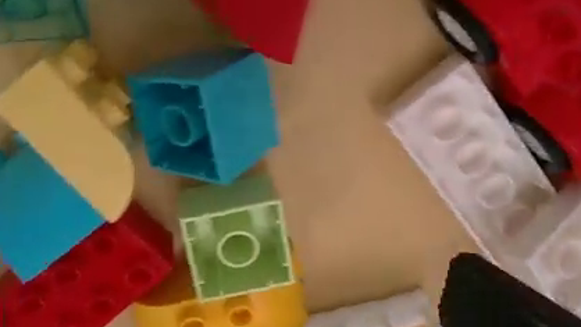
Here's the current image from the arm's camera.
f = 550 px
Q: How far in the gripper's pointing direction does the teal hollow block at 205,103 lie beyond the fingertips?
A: 2.5 inches.
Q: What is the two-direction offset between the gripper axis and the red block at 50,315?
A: Left by 2.1 inches / down by 2.8 inches.
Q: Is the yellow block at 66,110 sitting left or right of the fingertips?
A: Left.
